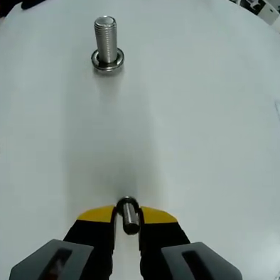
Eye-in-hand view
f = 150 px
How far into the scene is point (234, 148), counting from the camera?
15.8 cm.
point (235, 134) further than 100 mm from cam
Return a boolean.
True
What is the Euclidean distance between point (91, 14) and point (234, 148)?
29.3 cm.
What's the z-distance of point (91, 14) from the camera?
18.0 cm.
